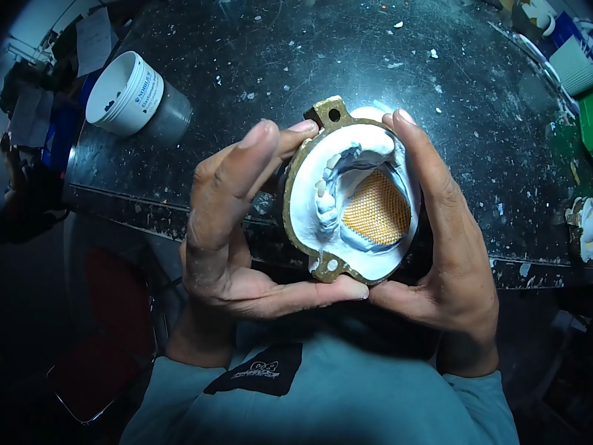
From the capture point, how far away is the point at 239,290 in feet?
0.419

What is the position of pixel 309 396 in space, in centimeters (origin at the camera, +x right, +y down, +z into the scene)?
(1.0, 16.9, 17.5)

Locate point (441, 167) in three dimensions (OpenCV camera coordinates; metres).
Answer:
(0.075, -0.028, 0.099)

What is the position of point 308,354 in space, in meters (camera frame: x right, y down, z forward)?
(0.013, 0.163, 0.248)

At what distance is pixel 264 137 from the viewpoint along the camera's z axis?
67 millimetres

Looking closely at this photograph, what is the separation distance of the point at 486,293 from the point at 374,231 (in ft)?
0.321

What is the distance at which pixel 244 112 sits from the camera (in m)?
0.193

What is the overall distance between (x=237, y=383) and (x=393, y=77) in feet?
1.189

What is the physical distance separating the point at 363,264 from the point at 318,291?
1.34 inches

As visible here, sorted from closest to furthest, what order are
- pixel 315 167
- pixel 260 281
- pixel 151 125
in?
pixel 315 167 < pixel 260 281 < pixel 151 125

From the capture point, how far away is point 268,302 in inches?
5.36

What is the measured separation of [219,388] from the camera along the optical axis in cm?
19.4

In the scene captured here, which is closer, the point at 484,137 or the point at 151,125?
the point at 484,137

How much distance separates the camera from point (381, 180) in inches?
5.56

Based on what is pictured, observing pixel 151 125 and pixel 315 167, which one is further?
pixel 151 125

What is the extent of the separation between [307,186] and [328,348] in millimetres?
236

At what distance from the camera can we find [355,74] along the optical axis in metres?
0.180

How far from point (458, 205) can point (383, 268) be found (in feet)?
0.219

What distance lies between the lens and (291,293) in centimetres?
13.6

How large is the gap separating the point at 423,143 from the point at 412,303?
0.347ft

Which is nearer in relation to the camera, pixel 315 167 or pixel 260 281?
pixel 315 167

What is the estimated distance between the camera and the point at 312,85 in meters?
0.186

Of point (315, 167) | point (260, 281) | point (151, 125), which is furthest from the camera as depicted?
point (151, 125)
